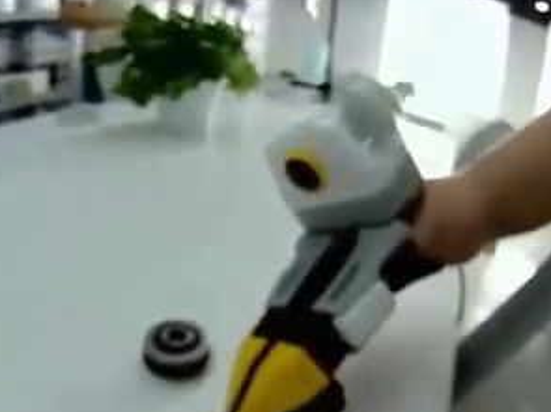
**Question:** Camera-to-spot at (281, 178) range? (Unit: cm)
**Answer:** ~23 cm.

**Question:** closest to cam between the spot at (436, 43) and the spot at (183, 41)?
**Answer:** The spot at (183, 41).

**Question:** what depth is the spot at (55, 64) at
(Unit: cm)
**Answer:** ~246 cm.

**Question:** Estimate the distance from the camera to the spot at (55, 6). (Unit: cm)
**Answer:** ~193 cm.

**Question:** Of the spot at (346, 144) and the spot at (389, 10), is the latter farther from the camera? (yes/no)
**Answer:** Yes.

